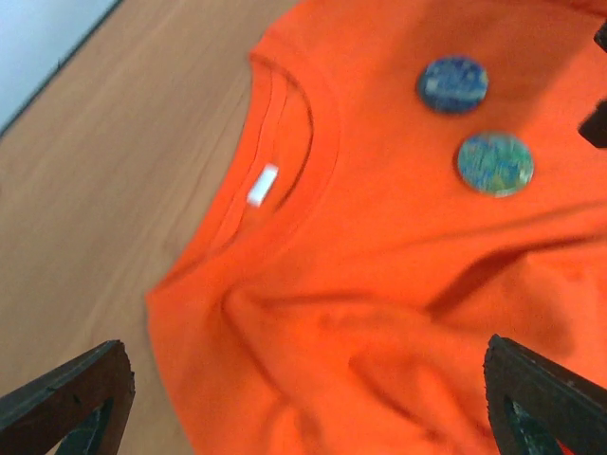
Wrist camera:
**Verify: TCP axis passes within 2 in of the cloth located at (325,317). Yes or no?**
No.

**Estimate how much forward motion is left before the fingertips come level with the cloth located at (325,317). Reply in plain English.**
The forward distance from the fingertips along the gripper's pointing direction to the cloth located at (325,317) is 10.0 cm.

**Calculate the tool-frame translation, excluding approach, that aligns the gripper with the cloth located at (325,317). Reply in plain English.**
To center the cloth located at (325,317) on the tool axis, the gripper moves 1.2 cm right and 6.3 cm down.

